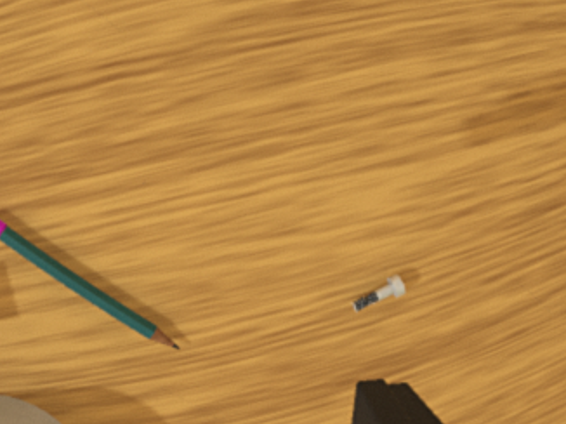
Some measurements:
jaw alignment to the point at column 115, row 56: left: 3.5 cm / up: 8.3 cm
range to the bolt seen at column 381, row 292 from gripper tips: 18.5 cm
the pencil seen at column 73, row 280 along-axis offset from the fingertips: 14.8 cm
